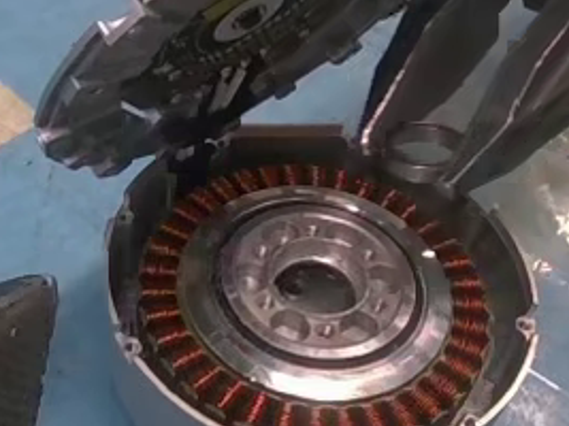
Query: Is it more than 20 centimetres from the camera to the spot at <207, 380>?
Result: No.
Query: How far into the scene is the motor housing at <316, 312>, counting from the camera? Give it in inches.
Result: Depth: 6.7 inches.
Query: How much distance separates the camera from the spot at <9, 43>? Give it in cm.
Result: Looks like 27.0 centimetres.
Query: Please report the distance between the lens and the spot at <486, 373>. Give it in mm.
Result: I'd say 170 millimetres.
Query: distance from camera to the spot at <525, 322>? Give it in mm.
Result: It's roughly 175 millimetres from the lens.
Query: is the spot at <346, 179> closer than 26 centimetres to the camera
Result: Yes.
